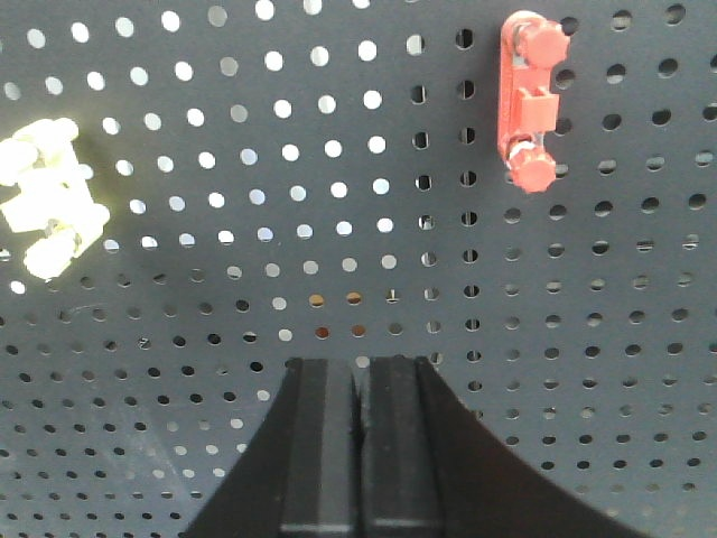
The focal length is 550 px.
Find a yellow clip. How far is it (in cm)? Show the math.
Location: (50, 196)
Opposite edges: (23, 128), (72, 258)
Apparent size = √((72 − 23)² + (258 − 128)²) = 139 px
Physical size ≈ 4.9 cm
Depth = focal length × physical size / apparent size = 550 × 4.9 / 139 = 19.4 cm
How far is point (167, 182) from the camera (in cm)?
21.4
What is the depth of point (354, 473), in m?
0.08
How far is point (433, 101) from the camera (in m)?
0.19
